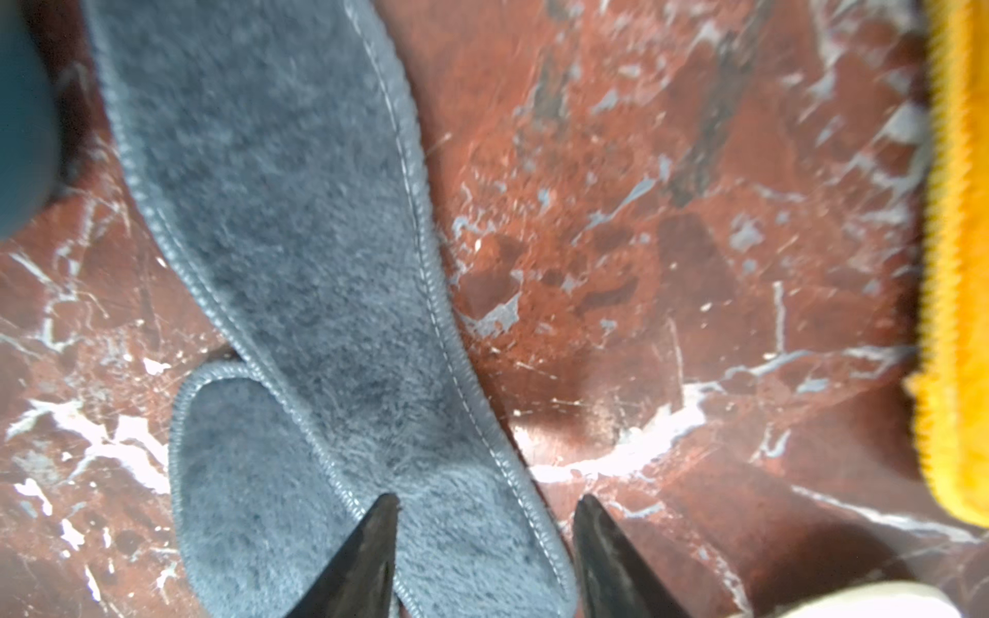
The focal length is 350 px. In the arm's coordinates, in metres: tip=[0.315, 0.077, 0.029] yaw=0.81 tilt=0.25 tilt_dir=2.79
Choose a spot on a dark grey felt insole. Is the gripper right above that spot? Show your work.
Dark grey felt insole: at (262, 110)
Where the gripper would land: (491, 460)
Gap right in the image ≈ -0.062 m
Gap up in the image ≈ 0.098 m
Image right, in the arm's axes = (cos(yaw), sin(yaw)) = (cos(0.81), sin(0.81)) = (0.689, 0.724)
Image up, in the arm's axes = (-sin(yaw), cos(yaw)) = (-0.724, 0.689)
Move = gap right × image right + gap up × image up = -0.062 × (0.689, 0.724) + 0.098 × (-0.724, 0.689) = (-0.114, 0.023) m
New position = tip + move = (0.315, 0.077) + (-0.114, 0.023) = (0.201, 0.100) m
Length of the move = √((-0.114)² + 0.023²) = 0.116 m
Lined up (within 0.02 m)? 0.116 ≥ 0.02, so no
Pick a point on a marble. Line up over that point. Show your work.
Marble: at (678, 157)
Where the gripper would land: (491, 460)
Gap right in the image ≈ 0.048 m
Gap up in the image ≈ 0.086 m
Image right, in the arm's axes = (cos(yaw), sin(yaw)) = (cos(0.81), sin(0.81)) = (0.689, 0.724)
Image up, in the arm's axes = (-sin(yaw), cos(yaw)) = (-0.724, 0.689)
Move = gap right × image right + gap up × image up = 0.048 × (0.689, 0.724) + 0.086 × (-0.724, 0.689) = (-0.029, 0.094) m
New position = tip + move = (0.315, 0.077) + (-0.029, 0.094) = (0.286, 0.171) m
Length of the move = √((-0.029)² + 0.094²) = 0.098 m
Already lined up (within 0.02 m)? 0.098 ≥ 0.02, so no
